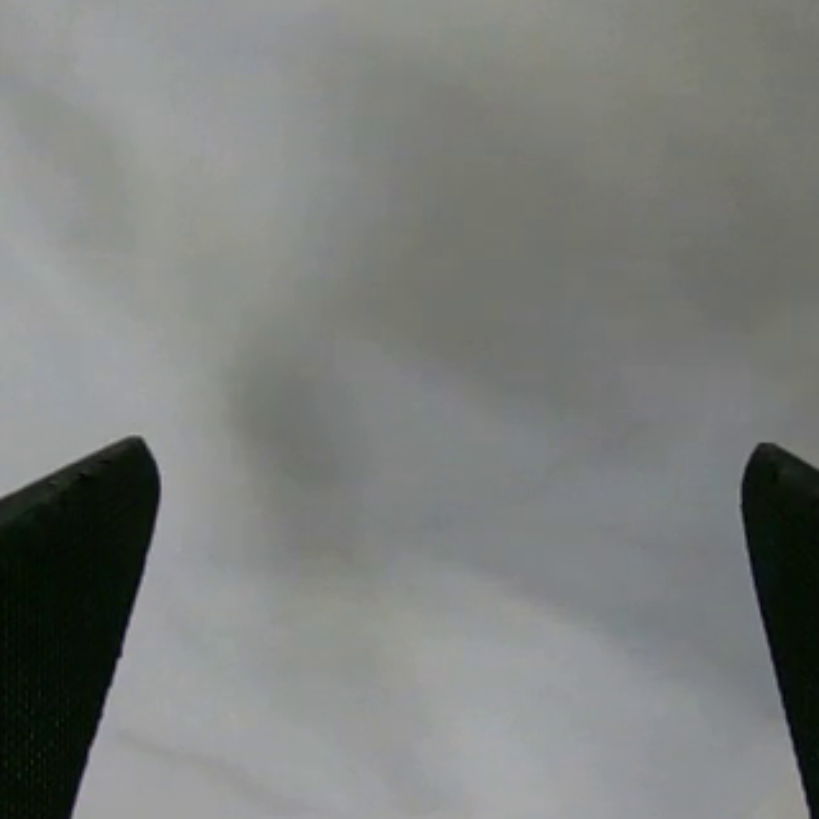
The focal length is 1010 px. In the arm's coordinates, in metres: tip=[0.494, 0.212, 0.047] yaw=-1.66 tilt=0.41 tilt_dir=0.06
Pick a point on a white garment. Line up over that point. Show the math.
White garment: pixel (408, 124)
Where the gripper would land: (465, 367)
Error right in the picture ≈ -0.008 m
Error up in the picture ≈ 0.043 m
Picture right, in the arm's axes = (cos(yaw), sin(yaw)) = (cos(-1.66), sin(-1.66)) = (-0.089, -0.996)
Picture up, in the arm's axes = (-sin(yaw), cos(yaw)) = (0.996, -0.089)
Move = error right × picture right + error up × picture up = -0.008 × (-0.089, -0.996) + 0.043 × (0.996, -0.089) = (0.044, 0.004) m
Target = tip + move = (0.494, 0.212) + (0.044, 0.004) = (0.538, 0.216) m
Distance to move = √(0.044² + 0.004²) = 0.044 m
Lined up to begin with (within 0.02 m)? 0.044 ≥ 0.02, so no
